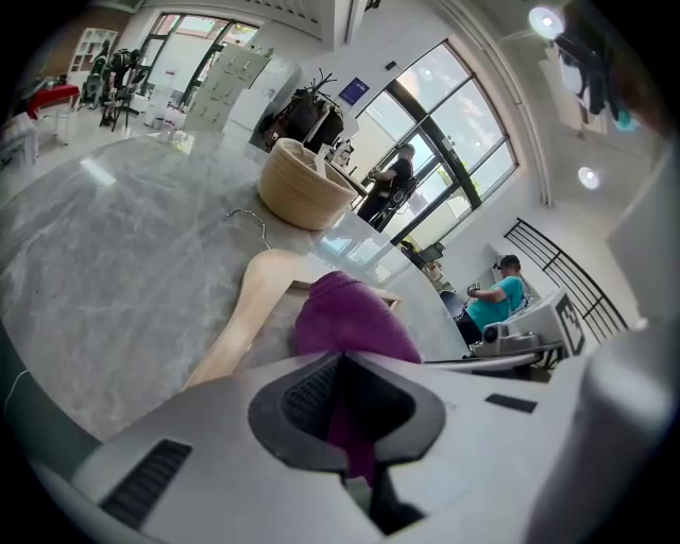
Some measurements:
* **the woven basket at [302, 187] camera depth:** 19.6 cm.
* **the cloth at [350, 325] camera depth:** 10.8 cm.
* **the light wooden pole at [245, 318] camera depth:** 10.5 cm.
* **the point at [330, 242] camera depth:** 30.0 cm.
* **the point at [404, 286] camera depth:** 45.4 cm.
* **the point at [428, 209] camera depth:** 338.3 cm.
